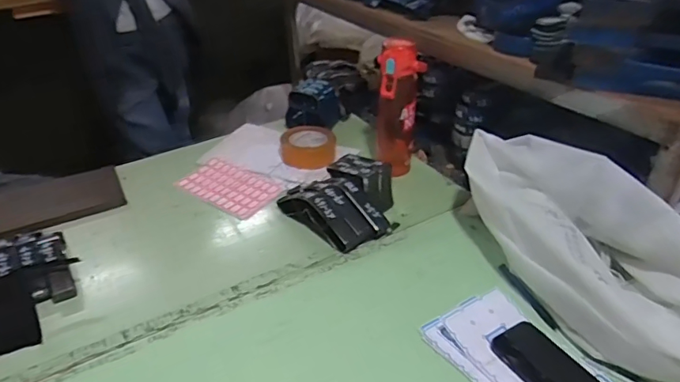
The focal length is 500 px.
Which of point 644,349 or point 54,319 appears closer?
point 644,349

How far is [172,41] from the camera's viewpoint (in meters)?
1.400

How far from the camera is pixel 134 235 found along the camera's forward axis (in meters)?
0.918

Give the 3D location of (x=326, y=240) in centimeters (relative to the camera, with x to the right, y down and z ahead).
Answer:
(-2.5, 8.7, 87.2)

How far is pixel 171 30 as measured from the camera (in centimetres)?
138.1

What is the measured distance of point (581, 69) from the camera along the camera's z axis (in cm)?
71.5

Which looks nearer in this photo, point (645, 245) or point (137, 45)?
point (645, 245)

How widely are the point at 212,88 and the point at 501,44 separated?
1.497 meters

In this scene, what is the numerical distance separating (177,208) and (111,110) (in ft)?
1.873

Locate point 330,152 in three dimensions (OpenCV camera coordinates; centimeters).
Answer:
(-2.1, -8.2, 108.7)

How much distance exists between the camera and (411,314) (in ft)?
2.400

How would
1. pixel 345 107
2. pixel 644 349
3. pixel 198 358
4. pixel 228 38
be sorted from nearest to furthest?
pixel 644 349 → pixel 198 358 → pixel 345 107 → pixel 228 38

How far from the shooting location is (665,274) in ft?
2.218

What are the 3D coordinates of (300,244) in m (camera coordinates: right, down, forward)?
(-0.069, 0.095, 0.875)

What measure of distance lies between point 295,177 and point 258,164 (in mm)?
91

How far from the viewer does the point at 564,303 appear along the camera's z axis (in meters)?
0.677

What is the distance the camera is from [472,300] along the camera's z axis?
726 millimetres

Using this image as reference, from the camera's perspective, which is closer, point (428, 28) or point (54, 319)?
point (54, 319)

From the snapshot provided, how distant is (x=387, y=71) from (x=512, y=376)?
54.9 centimetres

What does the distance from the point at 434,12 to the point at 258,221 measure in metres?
0.563

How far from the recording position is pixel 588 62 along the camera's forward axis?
698mm

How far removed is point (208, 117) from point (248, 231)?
1.221 m

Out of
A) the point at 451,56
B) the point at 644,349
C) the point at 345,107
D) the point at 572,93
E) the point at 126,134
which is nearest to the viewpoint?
the point at 644,349
